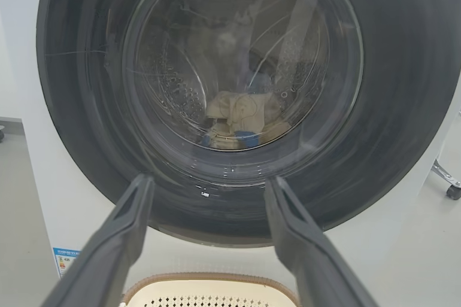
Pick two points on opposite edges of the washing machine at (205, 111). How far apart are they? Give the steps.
Physical size ≈ 57.4 cm
Edge pixels: (23, 111), (457, 111)
Size in pixels = 457 - 23 = 434 px
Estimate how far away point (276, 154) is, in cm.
44.4
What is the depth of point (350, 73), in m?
0.36
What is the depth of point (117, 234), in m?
0.08
